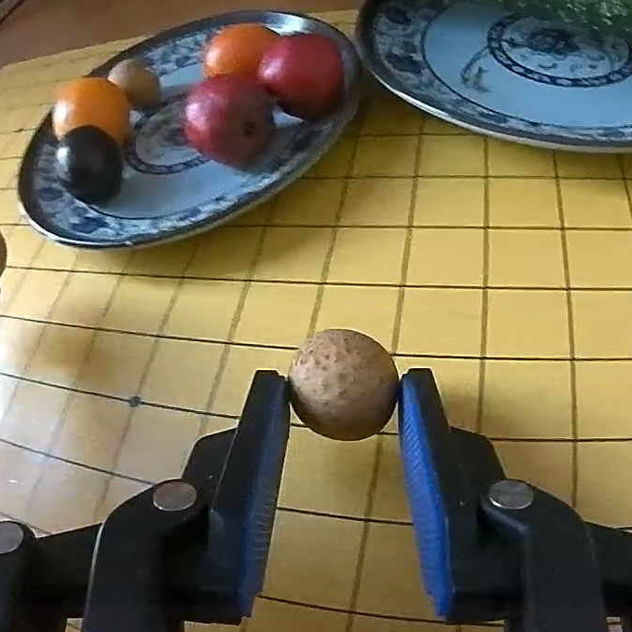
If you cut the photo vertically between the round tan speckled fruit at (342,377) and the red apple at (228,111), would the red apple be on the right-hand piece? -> No.
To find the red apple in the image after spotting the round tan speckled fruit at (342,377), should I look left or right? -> Left.
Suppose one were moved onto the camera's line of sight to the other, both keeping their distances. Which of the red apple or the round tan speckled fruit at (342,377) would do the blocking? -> The round tan speckled fruit.
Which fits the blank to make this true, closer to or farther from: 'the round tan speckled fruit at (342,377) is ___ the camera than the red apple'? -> Closer to.
